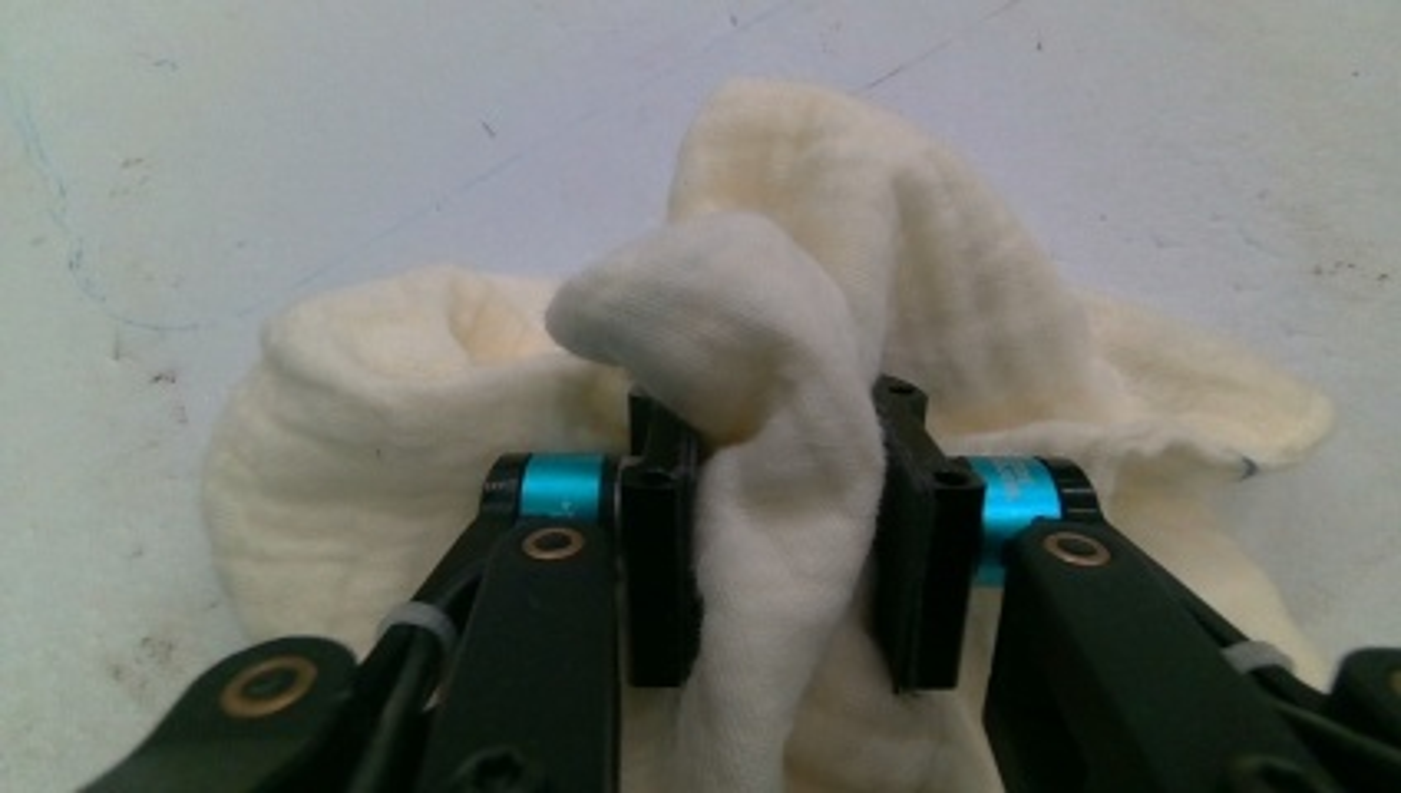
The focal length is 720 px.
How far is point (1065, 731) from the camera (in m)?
0.06
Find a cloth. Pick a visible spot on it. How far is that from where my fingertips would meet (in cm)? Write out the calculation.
Where the fingertips would meet: at (762, 444), depth: about 11.4 cm
Cloth: at (388, 401), depth: about 9.4 cm
Forward = object depth - fingertip depth = 9.4 - 11.4 = -2.0 cm
Right of the fingertips: about -5.1 cm
Down from the fingertips: about -0.7 cm
Straight-line distance = sqrt(forward^2 + right^2 + down^2) = sqrt((-2.0)^2 + (-5.1)^2 + (-0.7)^2) = 5.5 cm
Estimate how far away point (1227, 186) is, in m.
0.14
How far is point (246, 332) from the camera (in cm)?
14.5
